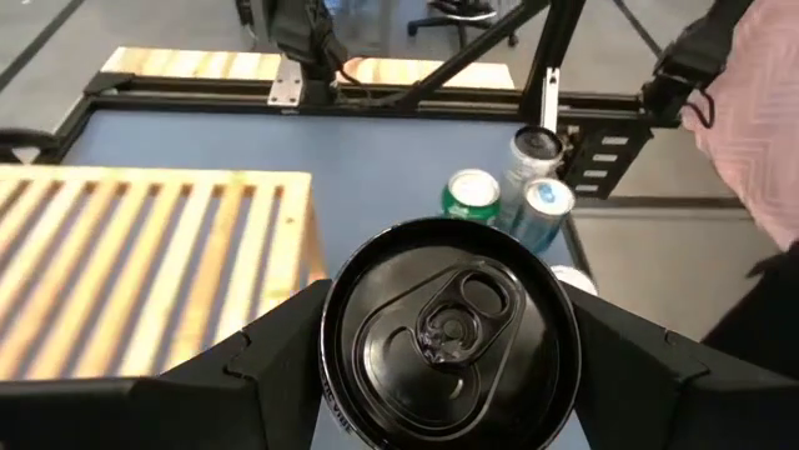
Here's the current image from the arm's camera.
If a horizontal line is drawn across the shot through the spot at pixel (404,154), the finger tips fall below it.
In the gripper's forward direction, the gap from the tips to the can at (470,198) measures 33cm.
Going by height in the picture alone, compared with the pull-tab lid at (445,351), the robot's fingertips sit higher.
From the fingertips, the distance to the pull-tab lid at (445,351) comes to 3cm.
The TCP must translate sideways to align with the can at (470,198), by 6cm right.
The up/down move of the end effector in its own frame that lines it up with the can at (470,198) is 6cm down.
